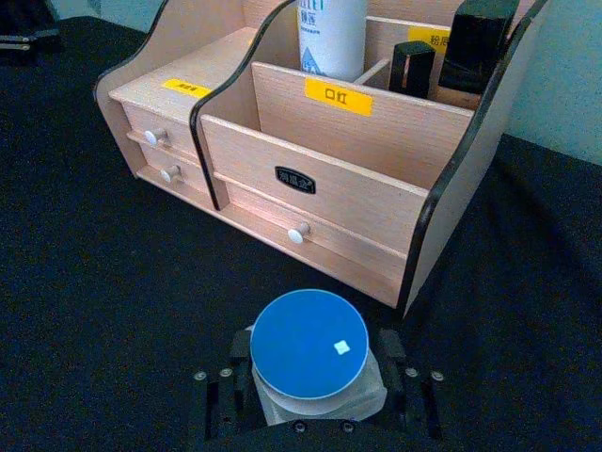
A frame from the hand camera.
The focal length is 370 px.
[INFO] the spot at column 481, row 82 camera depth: 206 mm
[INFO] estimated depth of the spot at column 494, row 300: 234 mm
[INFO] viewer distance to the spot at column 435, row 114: 209 mm
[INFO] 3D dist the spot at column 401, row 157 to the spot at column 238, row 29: 252 mm
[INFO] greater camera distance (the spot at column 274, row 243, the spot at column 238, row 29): the spot at column 238, row 29
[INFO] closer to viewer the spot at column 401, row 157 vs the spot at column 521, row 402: the spot at column 521, row 402
